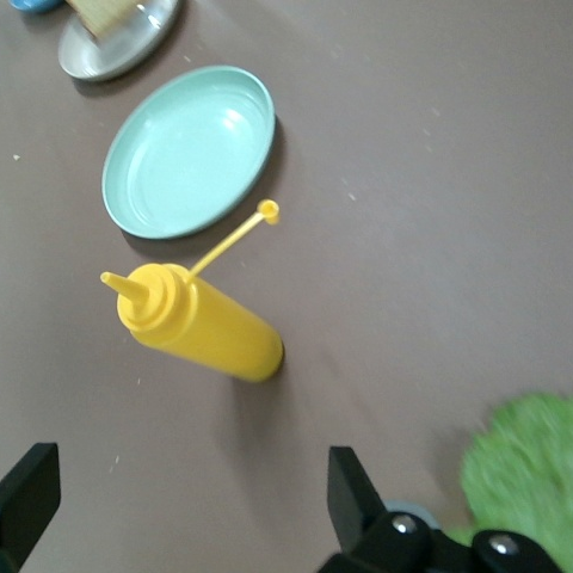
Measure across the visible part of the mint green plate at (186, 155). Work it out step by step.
Actual span: about 19.7 cm
Opposite edges: (118, 224), (261, 82)
Apparent span = sqrt((261 - 118)^2 + (224 - 82)^2) = 202 px
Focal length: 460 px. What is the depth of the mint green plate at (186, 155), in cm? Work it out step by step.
Distance = focal length * actual span / apparent span = 460 * 19.7 / 202 = 44.9 cm
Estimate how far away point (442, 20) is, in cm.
40.3
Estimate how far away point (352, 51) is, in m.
0.436
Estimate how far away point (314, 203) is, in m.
0.396
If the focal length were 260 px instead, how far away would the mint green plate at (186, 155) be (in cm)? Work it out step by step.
Distance = focal length * actual span / apparent span = 260 * 19.7 / 202 = 25.4 cm
